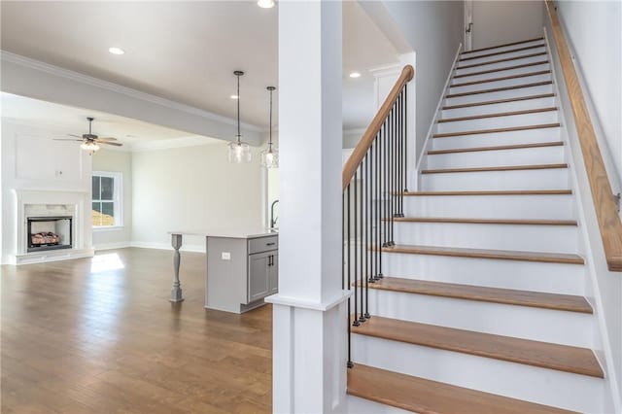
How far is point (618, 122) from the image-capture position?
1.38 meters

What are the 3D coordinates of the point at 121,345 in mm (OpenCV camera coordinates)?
(-1617, 1185, 3027)

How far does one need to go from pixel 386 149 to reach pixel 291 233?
145 centimetres

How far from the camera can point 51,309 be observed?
4.10 metres

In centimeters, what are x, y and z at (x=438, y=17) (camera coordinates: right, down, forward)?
(142, -210, 393)

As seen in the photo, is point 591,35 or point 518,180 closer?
point 591,35

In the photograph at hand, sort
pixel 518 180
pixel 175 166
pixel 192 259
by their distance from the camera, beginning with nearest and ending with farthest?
pixel 518 180, pixel 192 259, pixel 175 166

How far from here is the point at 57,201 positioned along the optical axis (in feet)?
26.2

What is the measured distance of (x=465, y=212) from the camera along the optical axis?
2.53m

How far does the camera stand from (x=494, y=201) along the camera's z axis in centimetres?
244

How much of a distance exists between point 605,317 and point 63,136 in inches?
383

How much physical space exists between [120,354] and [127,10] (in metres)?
2.91

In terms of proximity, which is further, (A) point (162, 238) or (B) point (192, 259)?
(A) point (162, 238)

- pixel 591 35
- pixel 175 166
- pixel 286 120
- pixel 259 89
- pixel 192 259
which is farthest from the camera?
pixel 175 166

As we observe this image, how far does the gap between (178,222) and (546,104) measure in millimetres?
8508

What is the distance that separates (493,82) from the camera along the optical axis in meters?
3.95

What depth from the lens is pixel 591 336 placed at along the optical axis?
1.56 meters

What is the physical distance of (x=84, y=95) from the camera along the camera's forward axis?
4.67 meters

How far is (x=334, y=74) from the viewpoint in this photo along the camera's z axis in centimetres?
147

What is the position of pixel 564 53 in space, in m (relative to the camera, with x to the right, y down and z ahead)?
(1.53, -0.93, 2.14)

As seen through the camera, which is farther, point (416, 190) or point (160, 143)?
point (160, 143)

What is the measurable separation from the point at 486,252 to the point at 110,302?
4.23 metres

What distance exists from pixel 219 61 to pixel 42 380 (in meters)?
3.53
